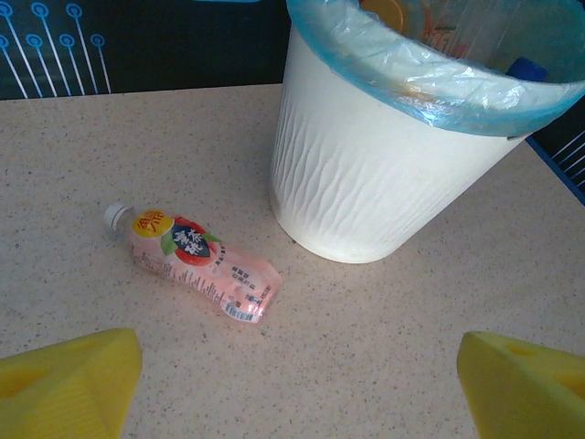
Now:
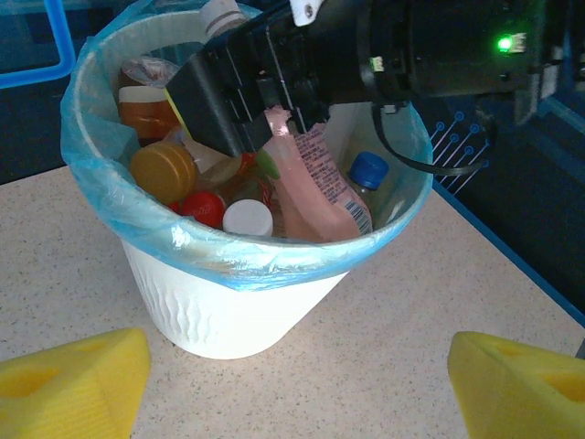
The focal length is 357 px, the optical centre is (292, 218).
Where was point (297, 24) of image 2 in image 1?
out of view
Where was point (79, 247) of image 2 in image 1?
[231, 150]
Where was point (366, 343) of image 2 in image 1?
[475, 304]
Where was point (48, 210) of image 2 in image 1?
[212, 116]
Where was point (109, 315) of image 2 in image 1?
[247, 208]
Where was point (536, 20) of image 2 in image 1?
moved
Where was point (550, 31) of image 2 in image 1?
moved
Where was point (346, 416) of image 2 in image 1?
[445, 360]
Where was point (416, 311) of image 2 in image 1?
[531, 293]
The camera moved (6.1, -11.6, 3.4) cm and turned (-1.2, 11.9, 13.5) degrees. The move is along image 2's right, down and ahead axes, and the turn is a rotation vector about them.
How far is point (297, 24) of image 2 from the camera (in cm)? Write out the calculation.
Match in image 1: out of view, so can't triangulate
Estimated depth: about 18.1 cm
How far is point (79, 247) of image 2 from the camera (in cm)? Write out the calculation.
Match in image 1: (231, 150)
Lens distortion: small
With the camera's turn undone = (231, 150) rotated by (1.2, -11.9, -13.5) degrees = (134, 164)
Parallax in y = 164 - 247 = -83 px
Pixels from centre = 164 - 218 = -54 px
Depth = (focal length * move down - pixels from centre * move ahead) / parallax = (357 * (-11.6) - (-54) * 3.4) / (-83) = (-4141.2 - (-183.6)) / (-83) = -3957.6 / (-83) = 47.7 cm
